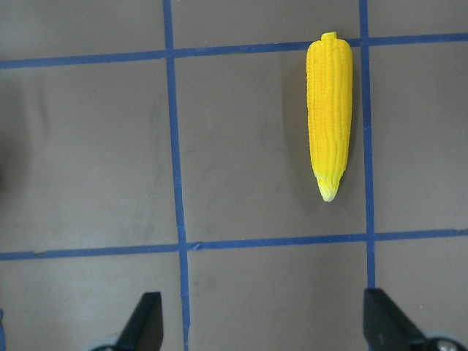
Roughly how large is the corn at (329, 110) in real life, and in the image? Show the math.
Actual span ≈ 19.0 cm
Edge pixels: (329, 33), (329, 201)
Span in the image = 201 - 33 = 168 px
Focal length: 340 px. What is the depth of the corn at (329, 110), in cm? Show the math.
Depth = focal length × actual span / span in the image = 340 × 19.0 / 168 = 38.5 cm
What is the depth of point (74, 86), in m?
0.417
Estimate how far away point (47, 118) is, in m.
0.421
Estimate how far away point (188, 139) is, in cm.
42.1
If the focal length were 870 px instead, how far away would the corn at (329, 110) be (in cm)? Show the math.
Depth = focal length × actual span / span in the image = 870 × 19.0 / 168 = 98.4 cm
